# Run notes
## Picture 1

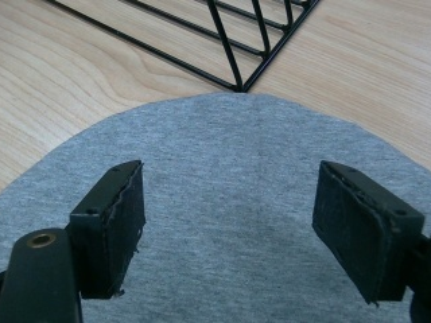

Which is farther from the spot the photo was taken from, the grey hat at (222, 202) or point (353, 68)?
Point (353, 68)
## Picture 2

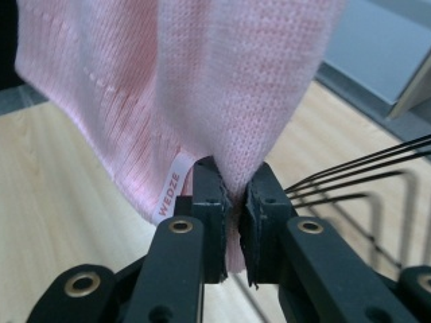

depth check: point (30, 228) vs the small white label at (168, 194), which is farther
Point (30, 228)
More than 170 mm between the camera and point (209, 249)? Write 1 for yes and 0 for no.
0
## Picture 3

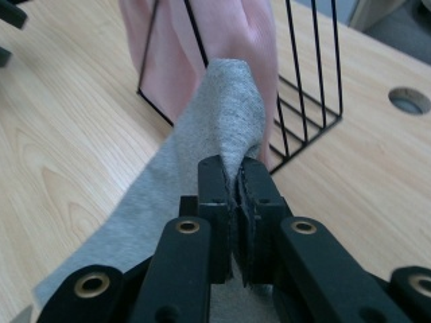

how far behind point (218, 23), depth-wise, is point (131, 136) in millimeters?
131 mm
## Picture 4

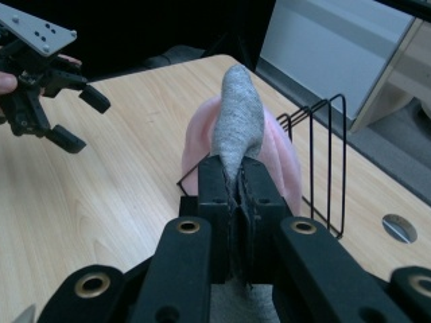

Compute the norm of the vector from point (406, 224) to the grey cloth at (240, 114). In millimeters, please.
445 mm
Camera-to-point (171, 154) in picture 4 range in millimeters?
487 mm
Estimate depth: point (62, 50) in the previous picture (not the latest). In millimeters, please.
413 mm
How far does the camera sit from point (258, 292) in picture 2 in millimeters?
293 mm
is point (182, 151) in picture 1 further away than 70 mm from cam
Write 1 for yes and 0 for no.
1
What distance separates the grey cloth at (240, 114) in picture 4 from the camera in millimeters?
126 mm
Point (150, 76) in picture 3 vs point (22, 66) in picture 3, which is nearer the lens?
Point (150, 76) in picture 3
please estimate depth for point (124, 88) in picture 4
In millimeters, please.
600 mm
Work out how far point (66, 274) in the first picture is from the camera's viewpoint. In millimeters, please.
52 mm
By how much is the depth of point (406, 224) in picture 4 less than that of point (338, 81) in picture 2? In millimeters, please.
1090 mm
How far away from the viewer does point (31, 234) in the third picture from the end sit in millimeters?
311 mm
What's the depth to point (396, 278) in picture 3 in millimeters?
57 mm
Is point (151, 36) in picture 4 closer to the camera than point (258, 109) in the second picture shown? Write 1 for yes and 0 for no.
0
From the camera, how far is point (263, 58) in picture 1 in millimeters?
185 mm
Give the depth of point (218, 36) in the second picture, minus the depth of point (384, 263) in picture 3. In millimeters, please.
-172 mm
